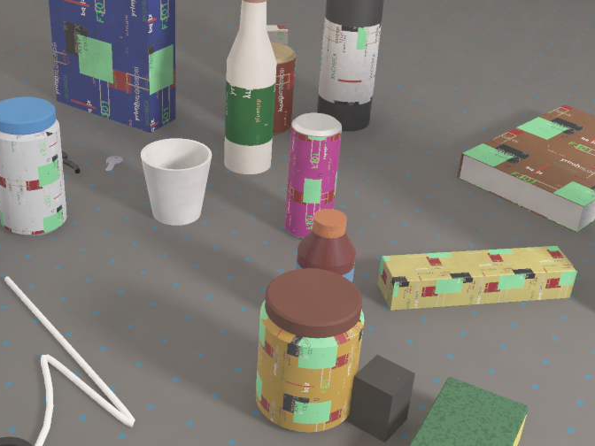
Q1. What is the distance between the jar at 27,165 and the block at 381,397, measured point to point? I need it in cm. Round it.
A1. Approximately 44cm.

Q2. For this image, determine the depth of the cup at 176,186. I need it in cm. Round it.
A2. Approximately 95cm.

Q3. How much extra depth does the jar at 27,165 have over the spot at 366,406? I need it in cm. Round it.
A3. Approximately 18cm.

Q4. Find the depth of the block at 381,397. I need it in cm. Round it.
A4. Approximately 70cm.

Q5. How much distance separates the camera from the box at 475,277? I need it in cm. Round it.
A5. Approximately 87cm.

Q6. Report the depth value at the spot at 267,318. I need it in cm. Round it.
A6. Approximately 69cm.

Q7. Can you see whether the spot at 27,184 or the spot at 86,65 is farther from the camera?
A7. The spot at 86,65.

